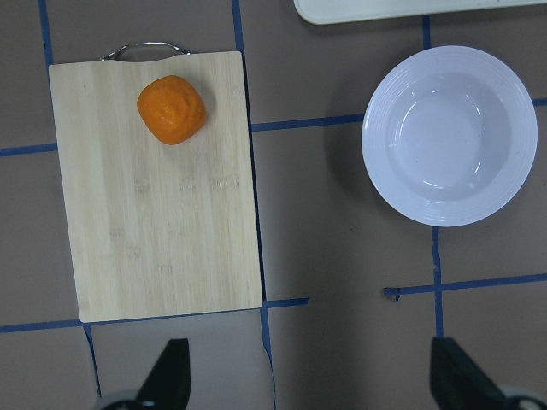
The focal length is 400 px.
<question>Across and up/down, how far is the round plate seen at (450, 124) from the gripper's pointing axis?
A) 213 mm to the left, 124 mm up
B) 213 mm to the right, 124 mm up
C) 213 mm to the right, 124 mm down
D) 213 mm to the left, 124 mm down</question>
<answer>B)</answer>
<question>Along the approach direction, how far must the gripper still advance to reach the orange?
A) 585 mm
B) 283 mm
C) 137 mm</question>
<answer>B)</answer>
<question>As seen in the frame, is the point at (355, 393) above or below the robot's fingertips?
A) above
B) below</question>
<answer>B)</answer>
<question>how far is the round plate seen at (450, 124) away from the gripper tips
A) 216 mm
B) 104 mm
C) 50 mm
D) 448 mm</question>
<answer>D)</answer>
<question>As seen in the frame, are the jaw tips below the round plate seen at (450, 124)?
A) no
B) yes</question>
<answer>B)</answer>
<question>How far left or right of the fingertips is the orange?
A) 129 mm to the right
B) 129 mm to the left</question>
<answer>B)</answer>
